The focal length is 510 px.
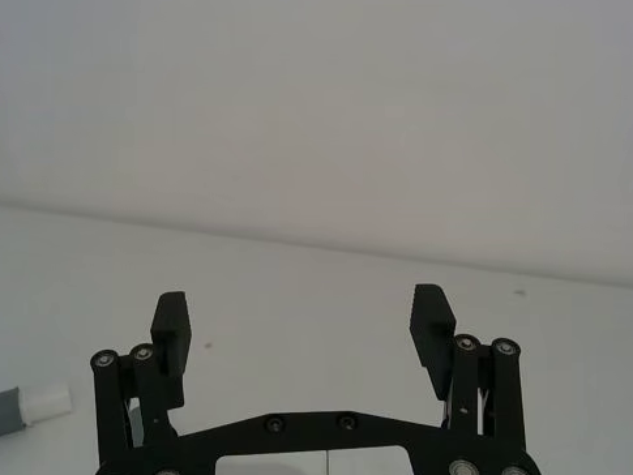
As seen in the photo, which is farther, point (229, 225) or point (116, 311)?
point (229, 225)

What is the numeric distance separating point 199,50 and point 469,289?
300 mm

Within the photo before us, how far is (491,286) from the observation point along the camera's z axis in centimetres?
45.5

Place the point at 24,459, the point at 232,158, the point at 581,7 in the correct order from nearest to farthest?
the point at 24,459 < the point at 581,7 < the point at 232,158

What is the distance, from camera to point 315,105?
418 mm

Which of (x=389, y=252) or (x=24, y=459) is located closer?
(x=24, y=459)

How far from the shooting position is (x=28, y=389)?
297 mm

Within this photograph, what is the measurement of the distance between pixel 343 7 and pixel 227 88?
11.1 centimetres

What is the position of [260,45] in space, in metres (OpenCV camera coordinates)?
(-0.044, -0.149, 0.398)

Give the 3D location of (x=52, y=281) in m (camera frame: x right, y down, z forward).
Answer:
(-0.217, 0.036, 0.406)

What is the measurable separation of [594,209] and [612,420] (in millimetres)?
176

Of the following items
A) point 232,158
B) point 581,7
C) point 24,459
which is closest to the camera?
point 24,459

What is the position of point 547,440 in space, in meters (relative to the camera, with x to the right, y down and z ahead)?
(0.144, 0.127, 0.325)

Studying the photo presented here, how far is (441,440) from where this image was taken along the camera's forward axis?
0.117 m

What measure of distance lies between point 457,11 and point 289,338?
0.263m

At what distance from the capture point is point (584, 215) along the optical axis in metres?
0.442

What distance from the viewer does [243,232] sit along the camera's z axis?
492mm

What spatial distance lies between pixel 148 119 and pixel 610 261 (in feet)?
1.387

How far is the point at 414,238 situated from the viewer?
470 millimetres

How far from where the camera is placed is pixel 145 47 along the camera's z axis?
0.410 meters

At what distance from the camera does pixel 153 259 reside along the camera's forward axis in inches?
17.53

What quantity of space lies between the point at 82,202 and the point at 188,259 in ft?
0.456

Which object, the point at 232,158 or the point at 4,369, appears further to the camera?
the point at 232,158
